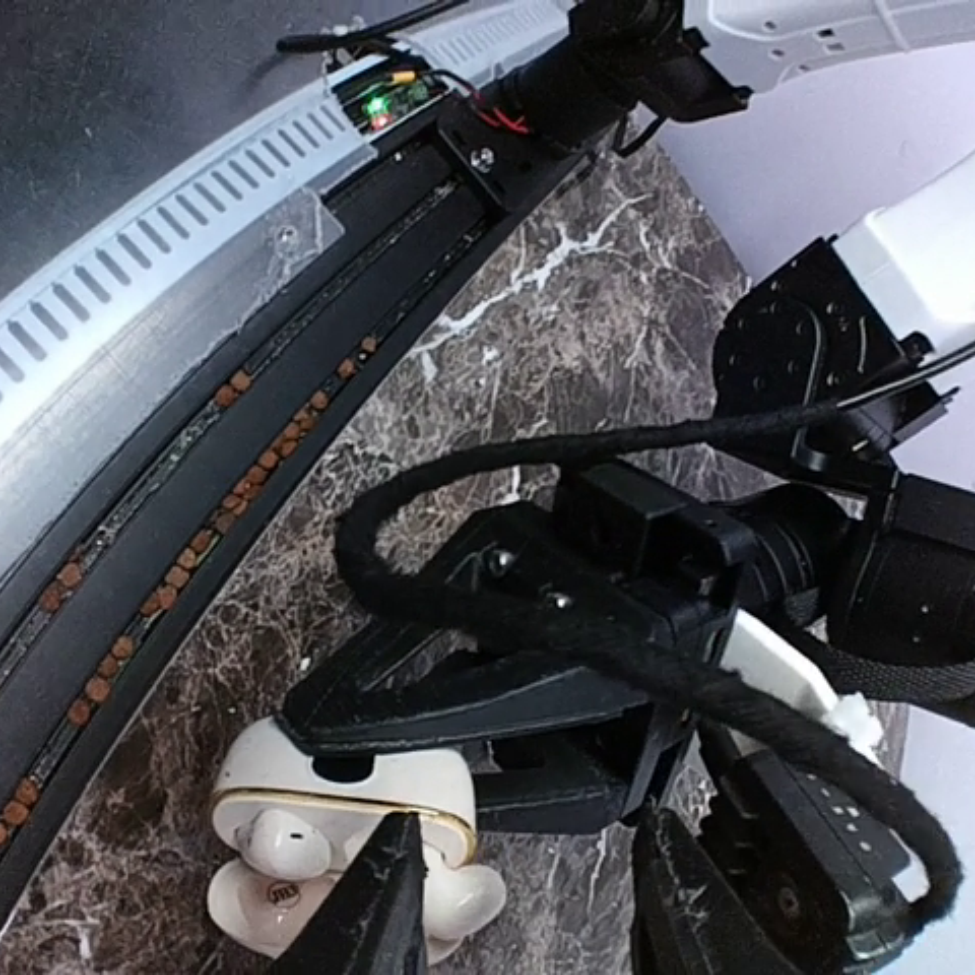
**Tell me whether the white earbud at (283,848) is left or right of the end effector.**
left

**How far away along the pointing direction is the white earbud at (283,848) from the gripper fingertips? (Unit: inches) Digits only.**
0.4

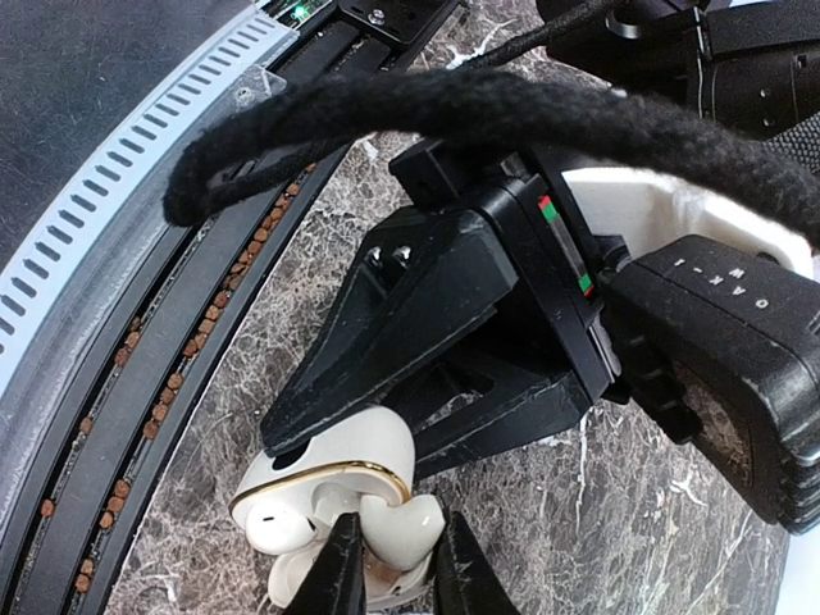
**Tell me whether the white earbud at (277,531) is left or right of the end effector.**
left

